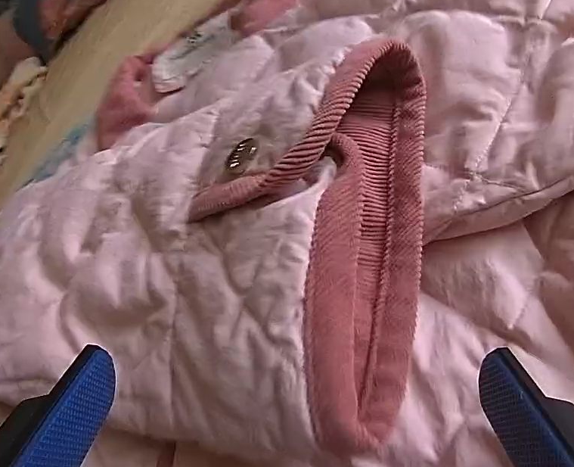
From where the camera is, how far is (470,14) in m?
0.172

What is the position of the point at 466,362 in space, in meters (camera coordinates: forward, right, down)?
(0.136, 0.057, 0.041)

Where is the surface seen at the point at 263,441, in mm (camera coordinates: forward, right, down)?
(127, -7, 61)

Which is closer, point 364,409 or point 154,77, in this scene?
point 364,409

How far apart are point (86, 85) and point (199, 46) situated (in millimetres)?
402

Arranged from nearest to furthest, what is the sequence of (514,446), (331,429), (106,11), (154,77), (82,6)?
1. (514,446)
2. (331,429)
3. (154,77)
4. (106,11)
5. (82,6)

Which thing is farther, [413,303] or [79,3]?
[79,3]

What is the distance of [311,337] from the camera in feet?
0.390

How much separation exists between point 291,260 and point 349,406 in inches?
1.69

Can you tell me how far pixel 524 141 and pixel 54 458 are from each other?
0.159 m

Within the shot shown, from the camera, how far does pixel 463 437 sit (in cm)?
12.4

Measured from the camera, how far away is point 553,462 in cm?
6.9

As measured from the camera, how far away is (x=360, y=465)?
137 millimetres

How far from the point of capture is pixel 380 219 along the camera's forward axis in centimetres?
14.7

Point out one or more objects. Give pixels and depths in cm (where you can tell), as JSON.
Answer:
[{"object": "metal snap button", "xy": [241, 157]}, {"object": "jacket", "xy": [565, 304], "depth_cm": 12.3}]

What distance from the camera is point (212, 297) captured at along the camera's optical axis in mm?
147

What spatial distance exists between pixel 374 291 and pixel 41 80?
4.004 feet

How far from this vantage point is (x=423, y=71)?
0.170 meters
